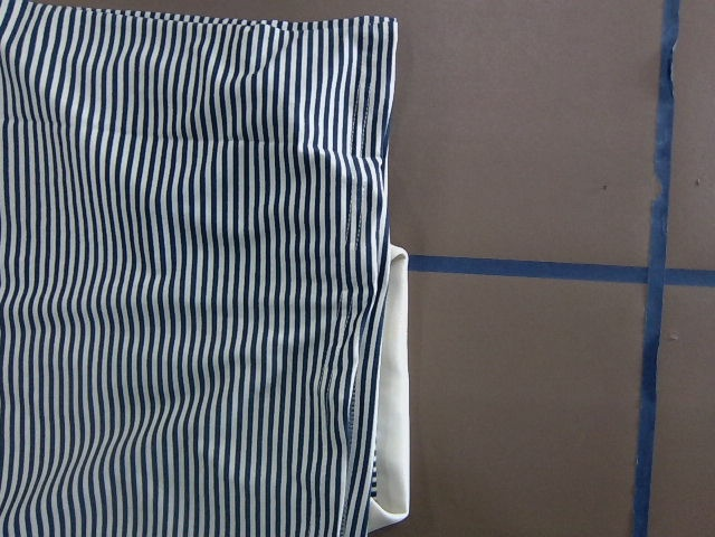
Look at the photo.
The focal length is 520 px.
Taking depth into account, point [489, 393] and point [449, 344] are 3.9 centimeters apart.
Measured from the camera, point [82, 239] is 30.9 centimeters away.
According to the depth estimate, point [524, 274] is 31.4 centimeters from the camera.
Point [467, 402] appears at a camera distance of 31.5 centimeters.
